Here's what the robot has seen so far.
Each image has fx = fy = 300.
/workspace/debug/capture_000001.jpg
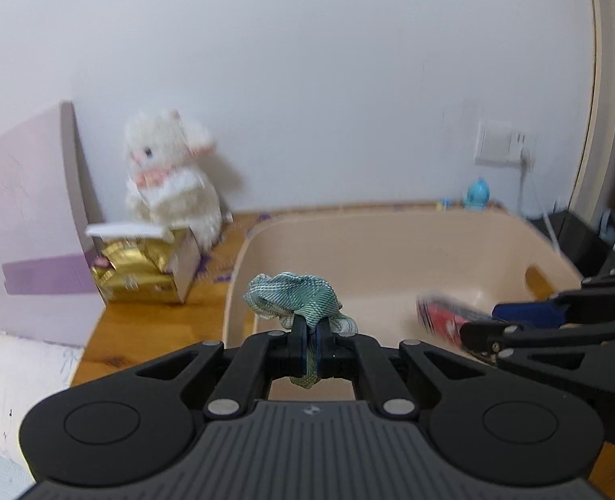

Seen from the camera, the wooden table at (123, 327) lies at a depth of 33.0 cm.
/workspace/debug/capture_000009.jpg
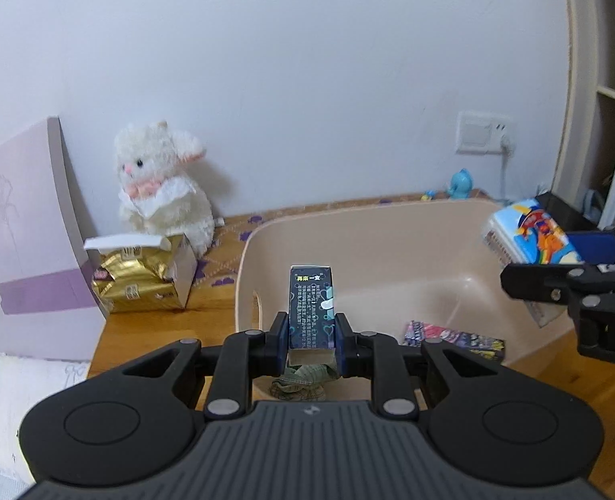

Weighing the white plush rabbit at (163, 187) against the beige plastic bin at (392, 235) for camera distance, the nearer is the beige plastic bin.
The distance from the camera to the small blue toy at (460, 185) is 52.6 cm.
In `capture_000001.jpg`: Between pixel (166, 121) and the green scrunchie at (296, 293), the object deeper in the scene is pixel (166, 121).
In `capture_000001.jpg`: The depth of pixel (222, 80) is 42.4 cm.
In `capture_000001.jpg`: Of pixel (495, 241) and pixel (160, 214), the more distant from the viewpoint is pixel (160, 214).
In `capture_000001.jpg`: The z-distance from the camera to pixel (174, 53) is 38.3 cm.
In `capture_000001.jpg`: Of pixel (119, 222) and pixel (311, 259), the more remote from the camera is pixel (119, 222).
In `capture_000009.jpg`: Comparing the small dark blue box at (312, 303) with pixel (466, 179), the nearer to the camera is the small dark blue box at (312, 303).
